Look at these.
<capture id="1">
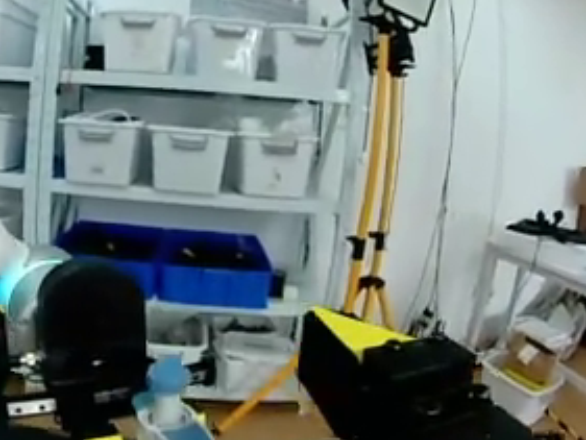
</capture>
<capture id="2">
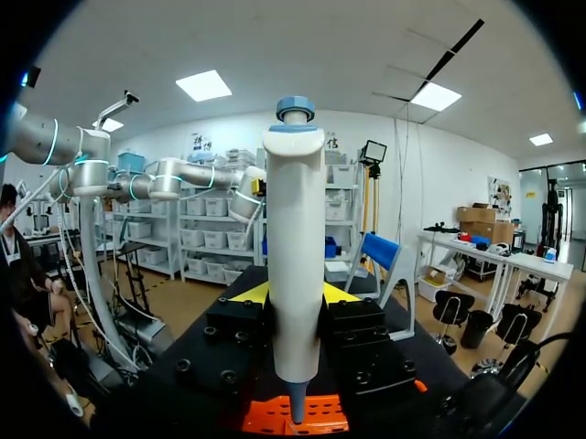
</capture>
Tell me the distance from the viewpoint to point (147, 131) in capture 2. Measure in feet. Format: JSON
{"estimate_ft": 9}
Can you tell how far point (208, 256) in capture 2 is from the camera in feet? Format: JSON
{"estimate_ft": 9}
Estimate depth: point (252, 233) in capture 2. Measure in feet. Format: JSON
{"estimate_ft": 8}
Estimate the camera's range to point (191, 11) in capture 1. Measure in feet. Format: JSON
{"estimate_ft": 6}
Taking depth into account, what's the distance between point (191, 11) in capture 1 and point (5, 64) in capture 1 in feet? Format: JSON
{"estimate_ft": 3}
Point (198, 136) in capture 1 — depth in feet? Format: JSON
{"estimate_ft": 5}
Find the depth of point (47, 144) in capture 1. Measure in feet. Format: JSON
{"estimate_ft": 5}
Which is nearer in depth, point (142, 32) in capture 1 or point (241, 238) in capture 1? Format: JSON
{"estimate": "point (142, 32) in capture 1"}
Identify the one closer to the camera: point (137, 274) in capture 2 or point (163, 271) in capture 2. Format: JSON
{"estimate": "point (137, 274) in capture 2"}
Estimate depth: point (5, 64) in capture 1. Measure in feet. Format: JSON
{"estimate_ft": 5}
